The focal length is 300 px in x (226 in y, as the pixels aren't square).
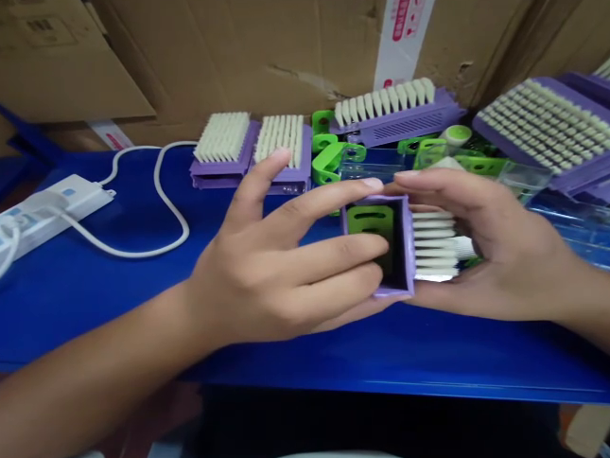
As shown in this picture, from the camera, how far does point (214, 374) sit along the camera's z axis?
19.9cm

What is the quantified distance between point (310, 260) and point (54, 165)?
0.517 m

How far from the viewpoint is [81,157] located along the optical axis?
44.4 centimetres

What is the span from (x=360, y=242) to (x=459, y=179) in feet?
0.189

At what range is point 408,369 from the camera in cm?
21.9

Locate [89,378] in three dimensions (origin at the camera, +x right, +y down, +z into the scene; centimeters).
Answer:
(-13.2, 12.0, 17.2)

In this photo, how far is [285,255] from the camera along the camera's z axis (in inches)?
5.33

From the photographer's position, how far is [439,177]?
0.144 m

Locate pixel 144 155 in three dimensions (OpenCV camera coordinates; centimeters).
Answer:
(-24.9, -15.0, 45.0)

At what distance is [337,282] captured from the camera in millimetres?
137

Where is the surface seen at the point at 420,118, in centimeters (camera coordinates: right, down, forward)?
(12.8, -16.4, 35.0)

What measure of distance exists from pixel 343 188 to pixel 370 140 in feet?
0.866

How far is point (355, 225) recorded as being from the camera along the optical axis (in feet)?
0.606

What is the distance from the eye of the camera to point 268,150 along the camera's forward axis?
13.01 inches

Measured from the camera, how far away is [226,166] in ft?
1.147

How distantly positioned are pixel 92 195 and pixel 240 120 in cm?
22.1

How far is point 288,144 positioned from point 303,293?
26.9cm

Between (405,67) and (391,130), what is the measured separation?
93 mm
